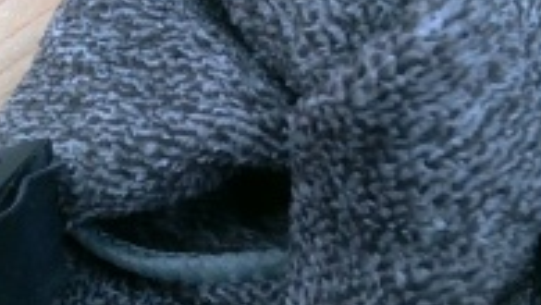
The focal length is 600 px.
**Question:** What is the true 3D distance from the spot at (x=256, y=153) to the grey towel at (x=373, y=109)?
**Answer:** 0.8 inches

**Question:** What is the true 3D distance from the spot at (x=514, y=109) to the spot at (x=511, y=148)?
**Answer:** 0.2 inches

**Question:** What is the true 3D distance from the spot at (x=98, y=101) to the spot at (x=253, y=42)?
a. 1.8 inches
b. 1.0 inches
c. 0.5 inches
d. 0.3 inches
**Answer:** b. 1.0 inches

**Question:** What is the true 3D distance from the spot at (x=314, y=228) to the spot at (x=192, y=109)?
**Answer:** 0.9 inches

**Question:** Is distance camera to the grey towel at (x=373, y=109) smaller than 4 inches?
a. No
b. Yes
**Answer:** b. Yes

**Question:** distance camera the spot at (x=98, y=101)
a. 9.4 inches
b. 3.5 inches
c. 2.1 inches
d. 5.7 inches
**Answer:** b. 3.5 inches

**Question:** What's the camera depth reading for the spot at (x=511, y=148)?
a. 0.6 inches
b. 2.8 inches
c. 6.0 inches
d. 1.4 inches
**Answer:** b. 2.8 inches

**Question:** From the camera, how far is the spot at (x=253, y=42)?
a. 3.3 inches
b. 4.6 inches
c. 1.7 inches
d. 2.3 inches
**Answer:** a. 3.3 inches

